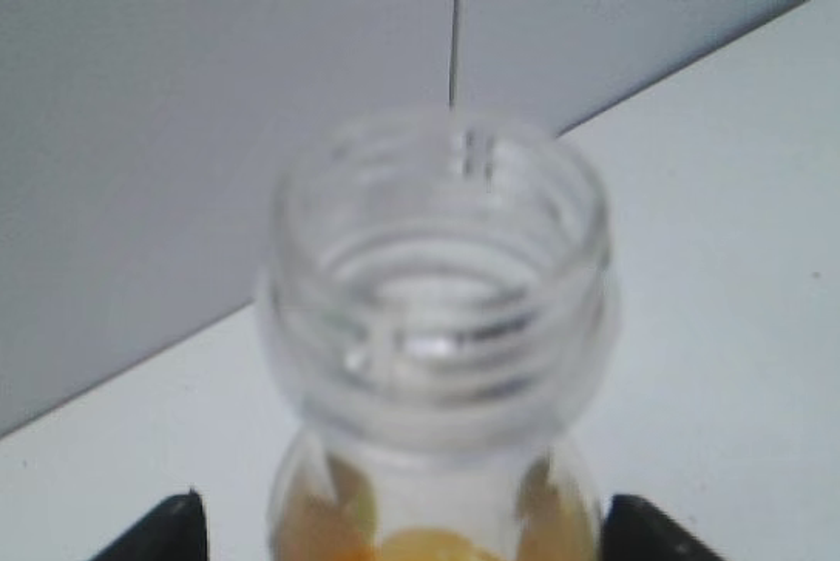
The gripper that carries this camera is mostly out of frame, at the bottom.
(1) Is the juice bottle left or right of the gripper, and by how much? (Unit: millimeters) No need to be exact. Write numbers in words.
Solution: nineteen millimetres right
